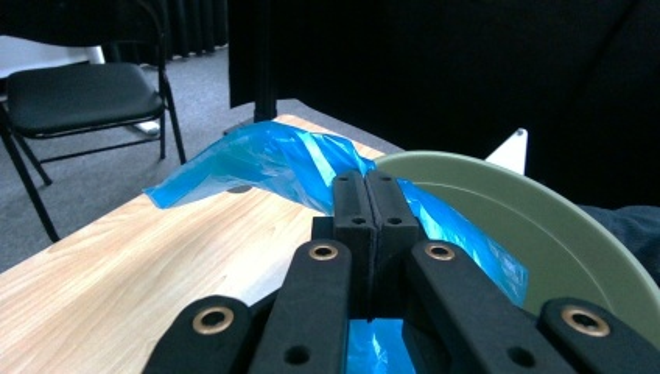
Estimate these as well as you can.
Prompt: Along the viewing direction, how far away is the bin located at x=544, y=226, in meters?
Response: 0.293

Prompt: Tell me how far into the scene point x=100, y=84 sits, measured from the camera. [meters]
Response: 1.060

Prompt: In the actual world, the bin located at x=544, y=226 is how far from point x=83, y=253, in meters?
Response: 0.492

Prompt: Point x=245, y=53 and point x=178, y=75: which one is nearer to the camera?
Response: point x=245, y=53

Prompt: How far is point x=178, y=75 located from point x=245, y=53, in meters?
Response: 0.950

